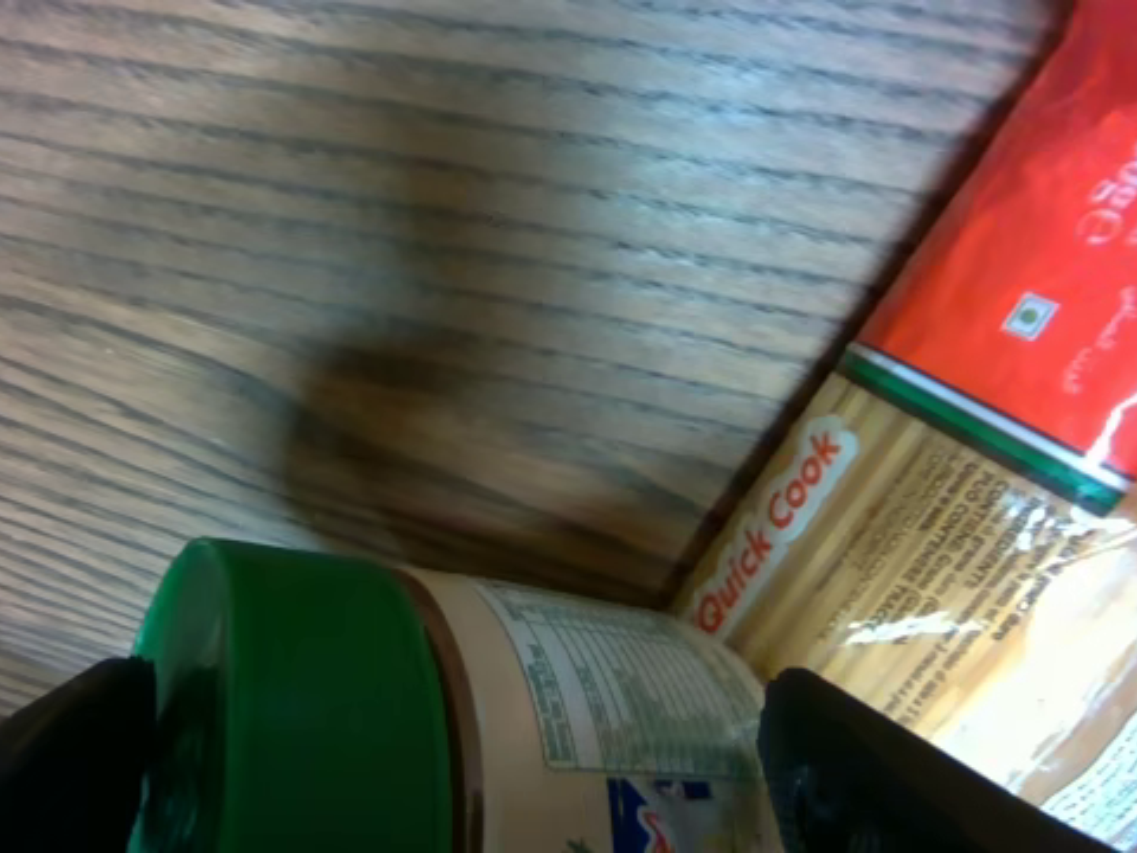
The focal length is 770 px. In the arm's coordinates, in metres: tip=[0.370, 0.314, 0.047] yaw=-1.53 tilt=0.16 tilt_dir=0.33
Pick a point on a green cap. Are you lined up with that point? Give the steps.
Green cap: at (302, 766)
Where the gripper would land: (458, 705)
Offset right in the image ≈ -0.014 m
Offset up in the image ≈ 0.009 m, after correcting for the viewing angle (in raw pixels, the point is below the landing spot)
Image right, in the arm's axes = (cos(yaw), sin(yaw)) = (cos(-1.53), sin(-1.53)) = (0.041, -0.999)
Image up, in the arm's axes = (-sin(yaw), cos(yaw)) = (0.999, 0.041)
Move = offset right × image right + offset up × image up = -0.014 × (0.041, -0.999) + 0.009 × (0.999, 0.041) = (0.008, 0.014) m
Target = tip + move = (0.370, 0.314) + (0.008, 0.014) = (0.378, 0.328) m
Length of the move = √(0.008² + 0.014²) = 0.016 m
Lined up (within 0.02 m)? 0.016 < 0.02, so yes
